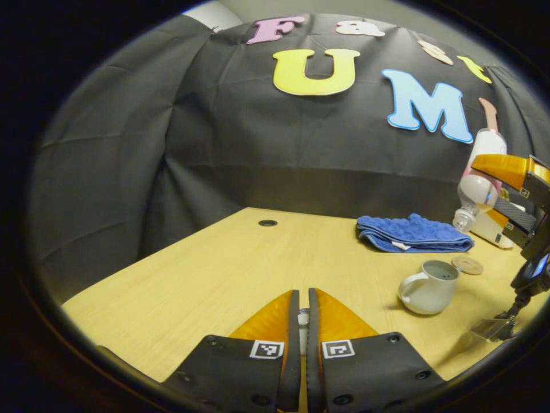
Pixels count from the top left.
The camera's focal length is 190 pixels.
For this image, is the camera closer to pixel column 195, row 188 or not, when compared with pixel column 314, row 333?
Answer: No.
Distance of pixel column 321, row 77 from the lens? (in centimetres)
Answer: 49.9 cm.
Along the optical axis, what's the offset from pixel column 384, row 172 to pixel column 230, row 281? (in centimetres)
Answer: -26.7 cm.
